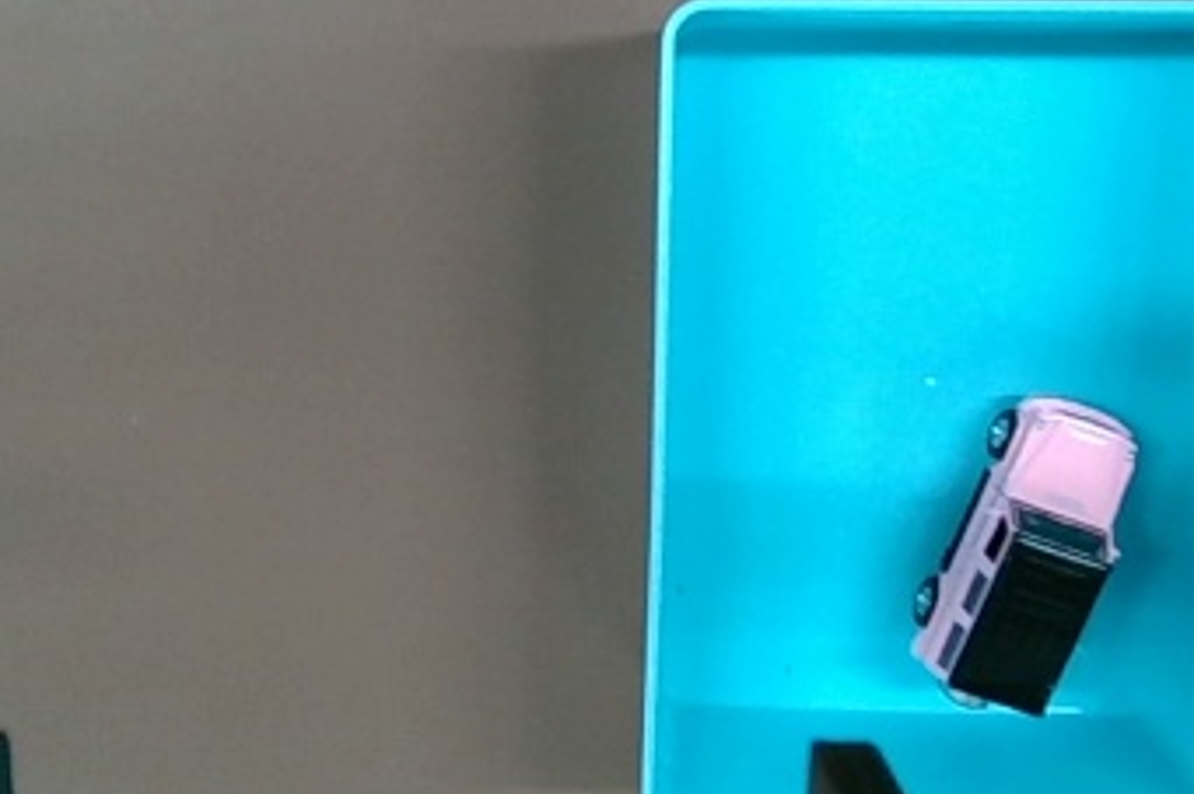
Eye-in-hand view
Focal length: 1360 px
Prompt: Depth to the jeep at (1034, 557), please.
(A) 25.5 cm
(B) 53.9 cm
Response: (B) 53.9 cm

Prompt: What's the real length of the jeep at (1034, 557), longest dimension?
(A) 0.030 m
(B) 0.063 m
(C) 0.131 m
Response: (C) 0.131 m

